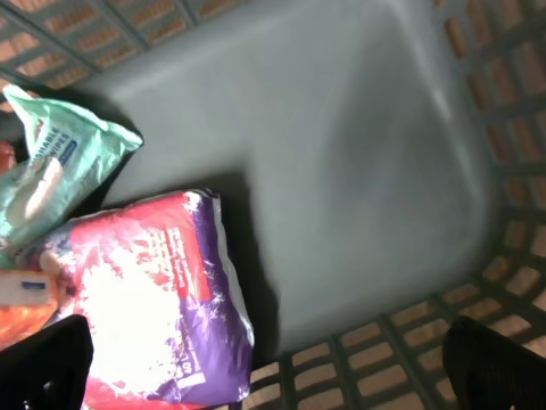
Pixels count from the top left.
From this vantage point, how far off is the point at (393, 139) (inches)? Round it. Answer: 10
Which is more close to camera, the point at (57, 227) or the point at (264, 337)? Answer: point at (57, 227)
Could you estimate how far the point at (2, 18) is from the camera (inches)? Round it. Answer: 7
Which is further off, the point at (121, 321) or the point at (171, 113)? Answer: point at (171, 113)
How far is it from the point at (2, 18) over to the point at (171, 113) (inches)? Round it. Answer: 4
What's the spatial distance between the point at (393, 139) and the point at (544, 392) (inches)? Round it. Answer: 8
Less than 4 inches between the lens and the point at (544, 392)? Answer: yes
